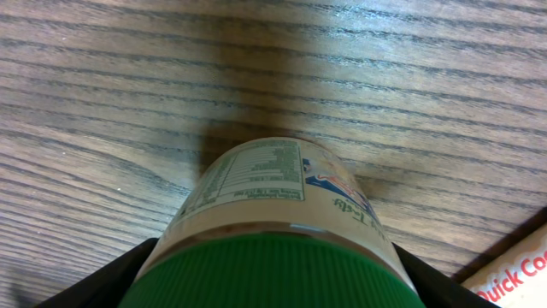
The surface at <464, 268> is 0.0 cm above the table.
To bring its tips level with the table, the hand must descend 2.5 cm.
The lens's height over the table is 10.2 cm.
